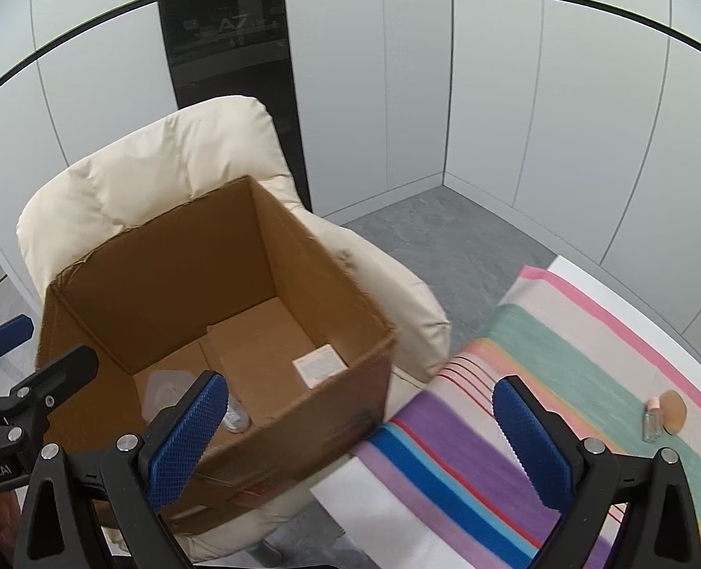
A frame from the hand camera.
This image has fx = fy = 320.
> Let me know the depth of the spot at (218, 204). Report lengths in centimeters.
35.0 cm
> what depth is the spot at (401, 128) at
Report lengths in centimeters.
120.7 cm
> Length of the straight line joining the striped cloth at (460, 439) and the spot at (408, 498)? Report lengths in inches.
3.4 in
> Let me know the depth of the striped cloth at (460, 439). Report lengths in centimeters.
29.8 cm
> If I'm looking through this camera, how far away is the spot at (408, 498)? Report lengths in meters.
0.259 m
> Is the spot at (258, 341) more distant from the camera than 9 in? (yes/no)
yes
